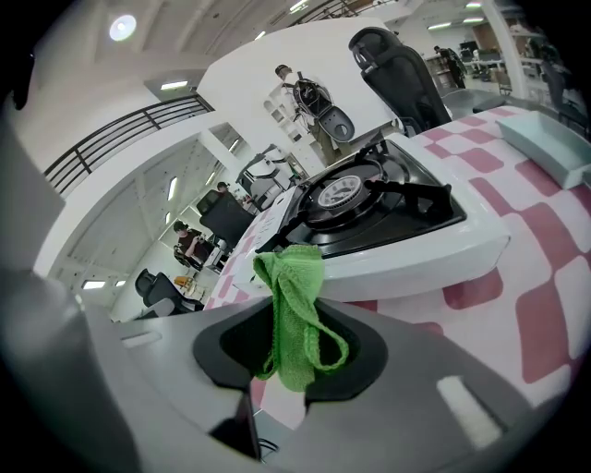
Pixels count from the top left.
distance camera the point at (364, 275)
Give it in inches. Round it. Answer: 4in
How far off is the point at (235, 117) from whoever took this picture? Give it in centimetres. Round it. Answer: 267cm
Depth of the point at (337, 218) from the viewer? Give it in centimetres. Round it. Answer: 15cm
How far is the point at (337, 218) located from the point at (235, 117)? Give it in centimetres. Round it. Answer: 400cm
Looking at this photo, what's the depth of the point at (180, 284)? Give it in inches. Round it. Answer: 173in
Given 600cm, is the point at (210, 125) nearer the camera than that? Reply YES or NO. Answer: YES
